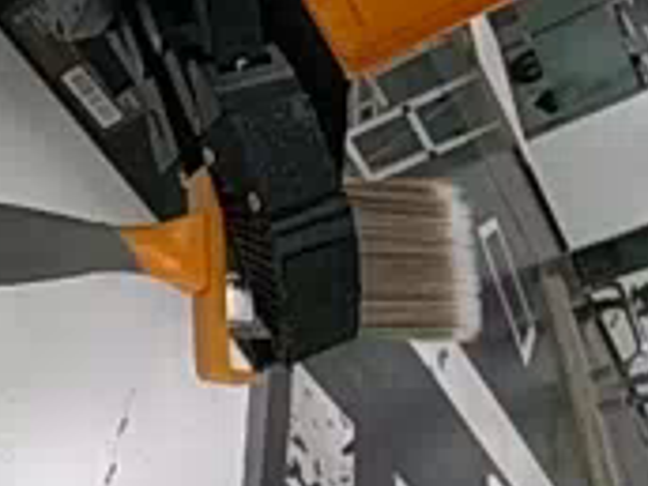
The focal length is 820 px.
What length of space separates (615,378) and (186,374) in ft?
25.32

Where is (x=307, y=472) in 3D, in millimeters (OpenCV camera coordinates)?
(-55, 674, 2367)

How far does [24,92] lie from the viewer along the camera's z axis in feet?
1.81

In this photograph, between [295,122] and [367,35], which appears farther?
[367,35]

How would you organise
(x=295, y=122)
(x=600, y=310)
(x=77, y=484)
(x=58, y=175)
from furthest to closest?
(x=600, y=310), (x=58, y=175), (x=77, y=484), (x=295, y=122)

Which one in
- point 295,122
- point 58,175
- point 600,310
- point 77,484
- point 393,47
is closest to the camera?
point 295,122

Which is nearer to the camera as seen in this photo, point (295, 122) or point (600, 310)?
point (295, 122)

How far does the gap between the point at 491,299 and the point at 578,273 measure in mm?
2216

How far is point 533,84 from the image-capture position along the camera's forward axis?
7.32 meters

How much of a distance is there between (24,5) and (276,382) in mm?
1963

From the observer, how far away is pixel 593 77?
23.709 ft

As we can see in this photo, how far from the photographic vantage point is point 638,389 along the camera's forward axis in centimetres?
756.9

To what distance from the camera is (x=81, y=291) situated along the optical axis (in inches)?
20.62

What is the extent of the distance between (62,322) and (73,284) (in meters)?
0.03

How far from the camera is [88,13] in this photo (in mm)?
282

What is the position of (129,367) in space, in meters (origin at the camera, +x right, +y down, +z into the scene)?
(-0.132, 0.084, 0.540)

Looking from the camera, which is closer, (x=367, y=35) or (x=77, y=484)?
(x=77, y=484)

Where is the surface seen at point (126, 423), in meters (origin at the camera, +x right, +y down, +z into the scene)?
(-0.129, 0.117, 0.514)

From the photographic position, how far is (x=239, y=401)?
65.8 centimetres

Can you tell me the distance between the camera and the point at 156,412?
0.55 metres

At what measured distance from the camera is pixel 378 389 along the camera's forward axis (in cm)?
319.2

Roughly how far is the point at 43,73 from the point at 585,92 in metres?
7.20

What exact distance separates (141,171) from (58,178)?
76mm
